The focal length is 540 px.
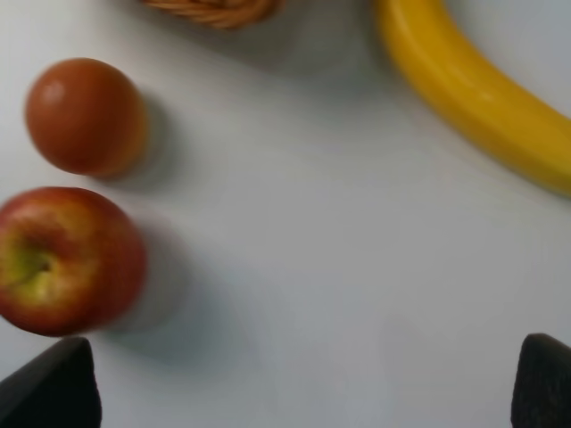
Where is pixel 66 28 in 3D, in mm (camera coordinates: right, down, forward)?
(-139, -118, 345)

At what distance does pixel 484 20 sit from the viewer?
1.093 ft

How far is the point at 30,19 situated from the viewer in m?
0.347

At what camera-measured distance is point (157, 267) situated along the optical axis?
1.095 feet

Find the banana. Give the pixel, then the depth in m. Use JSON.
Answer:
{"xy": [482, 89], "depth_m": 0.293}

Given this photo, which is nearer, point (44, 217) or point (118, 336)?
point (44, 217)

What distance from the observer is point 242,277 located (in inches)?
12.95

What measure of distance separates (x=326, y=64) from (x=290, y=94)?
0.028 meters

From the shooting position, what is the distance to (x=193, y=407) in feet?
1.077

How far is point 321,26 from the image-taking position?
33.6 centimetres

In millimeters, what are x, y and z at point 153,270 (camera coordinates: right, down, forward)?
(-82, 34, 334)

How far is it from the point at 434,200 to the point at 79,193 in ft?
0.653

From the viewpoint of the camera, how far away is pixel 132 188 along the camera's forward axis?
13.29 inches

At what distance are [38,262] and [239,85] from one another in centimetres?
15.3

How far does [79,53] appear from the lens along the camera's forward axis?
1.128 ft

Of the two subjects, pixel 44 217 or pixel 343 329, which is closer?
pixel 44 217

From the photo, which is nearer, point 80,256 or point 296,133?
point 80,256
